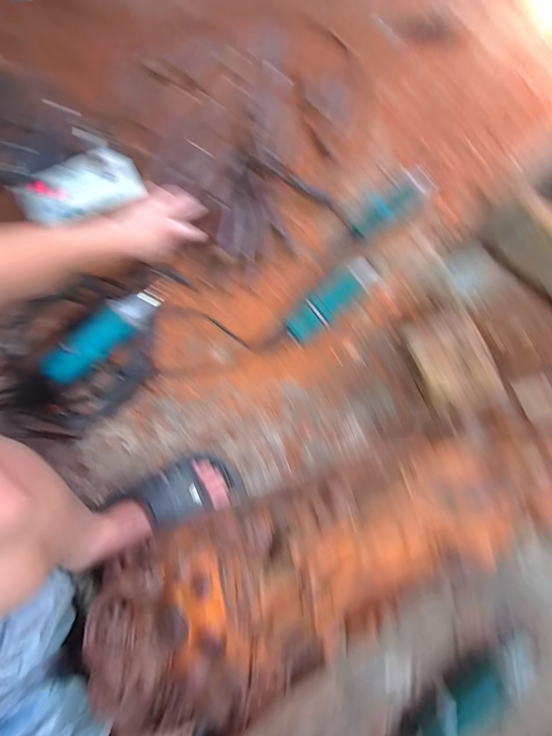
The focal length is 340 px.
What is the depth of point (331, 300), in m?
0.562
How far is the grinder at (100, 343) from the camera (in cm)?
55.9
